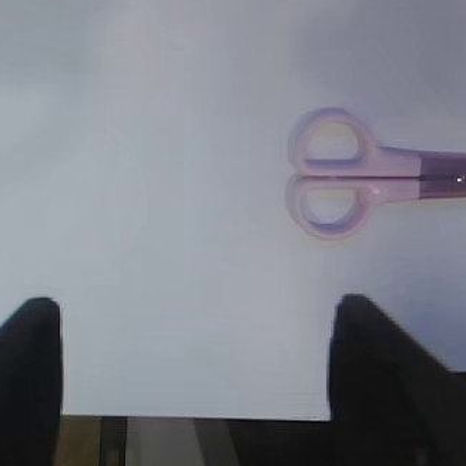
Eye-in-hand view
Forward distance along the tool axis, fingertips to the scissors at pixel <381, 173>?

18.0 cm

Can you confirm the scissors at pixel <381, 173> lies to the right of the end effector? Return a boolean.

true

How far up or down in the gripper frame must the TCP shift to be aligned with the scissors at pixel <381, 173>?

3.7 cm down

